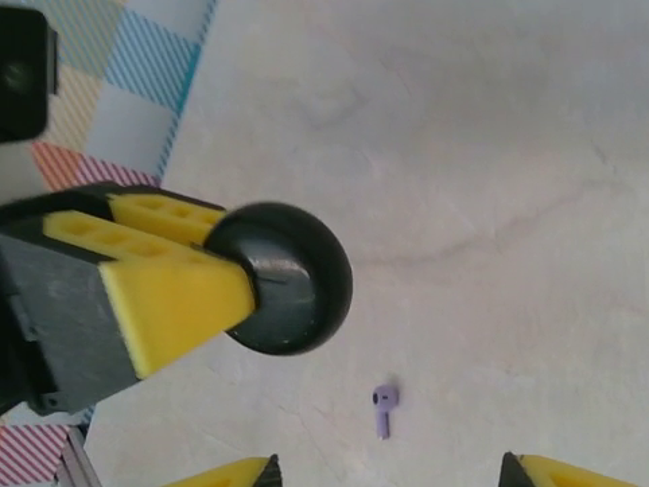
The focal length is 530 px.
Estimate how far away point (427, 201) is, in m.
0.328
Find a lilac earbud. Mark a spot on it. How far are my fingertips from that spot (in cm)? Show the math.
Where the fingertips would meet: at (389, 483), depth ≈ 9.3 cm
Lilac earbud: at (385, 396), depth ≈ 31.1 cm
Forward = object depth - fingertip depth = 31.1 - 9.3 = 21.8 cm
Right of the fingertips ≈ 0.1 cm
Down from the fingertips ≈ 3.1 cm
Total distance = sqrt(forward^2 + right^2 + down^2) = sqrt(21.8^2 + 0.1^2 + 3.1^2) = 22.0 cm
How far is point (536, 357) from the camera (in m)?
0.262
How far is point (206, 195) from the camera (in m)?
0.537
